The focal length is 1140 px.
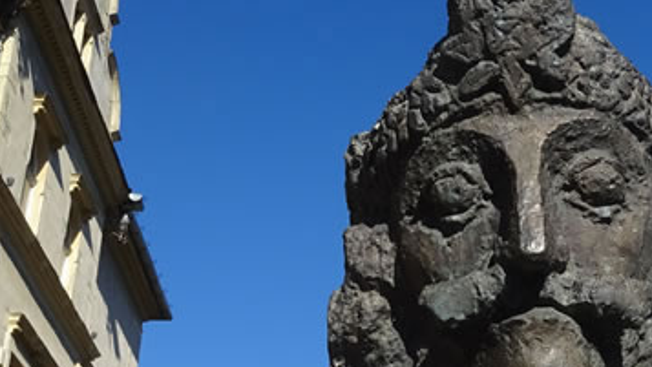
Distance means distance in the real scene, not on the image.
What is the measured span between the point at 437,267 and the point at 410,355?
61 cm

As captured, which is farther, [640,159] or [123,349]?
[123,349]

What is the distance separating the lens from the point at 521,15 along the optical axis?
235 inches

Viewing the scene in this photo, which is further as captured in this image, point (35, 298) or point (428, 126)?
point (35, 298)

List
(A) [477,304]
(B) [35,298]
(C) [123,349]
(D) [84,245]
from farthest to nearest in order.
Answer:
(C) [123,349], (D) [84,245], (B) [35,298], (A) [477,304]

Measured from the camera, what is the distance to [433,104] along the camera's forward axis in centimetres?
606

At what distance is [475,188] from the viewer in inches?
229

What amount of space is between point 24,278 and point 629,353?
12.5 m

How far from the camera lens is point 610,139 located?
5874mm

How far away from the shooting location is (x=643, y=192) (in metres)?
5.87

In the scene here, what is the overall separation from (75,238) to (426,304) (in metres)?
15.5

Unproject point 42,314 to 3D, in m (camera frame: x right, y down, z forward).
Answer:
(-4.24, 2.01, 17.96)

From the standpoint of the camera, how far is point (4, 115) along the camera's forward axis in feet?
51.2

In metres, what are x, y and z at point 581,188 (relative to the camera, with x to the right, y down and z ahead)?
(1.30, 0.03, 5.74)

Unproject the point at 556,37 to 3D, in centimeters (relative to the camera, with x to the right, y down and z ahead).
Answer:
(120, -77, 592)

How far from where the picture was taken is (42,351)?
1742 cm

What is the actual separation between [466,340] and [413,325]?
52 cm

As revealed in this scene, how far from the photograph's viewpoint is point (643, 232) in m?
5.77

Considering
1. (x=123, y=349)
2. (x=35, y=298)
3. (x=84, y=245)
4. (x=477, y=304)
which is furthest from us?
(x=123, y=349)

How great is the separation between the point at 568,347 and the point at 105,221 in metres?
17.7

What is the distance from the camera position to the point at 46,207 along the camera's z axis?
59.1 feet

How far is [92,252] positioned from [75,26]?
13.1 feet

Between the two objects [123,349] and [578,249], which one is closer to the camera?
[578,249]
